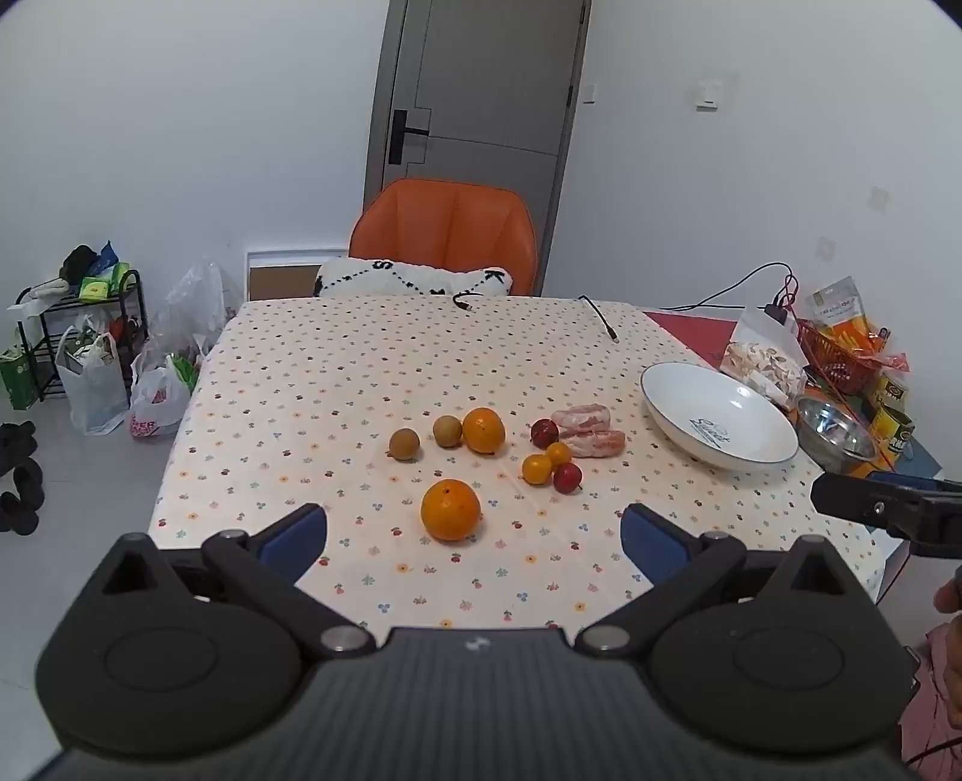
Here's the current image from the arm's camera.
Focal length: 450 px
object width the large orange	0.04 m
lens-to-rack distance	1.52 m
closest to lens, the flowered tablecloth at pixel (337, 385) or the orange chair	the flowered tablecloth
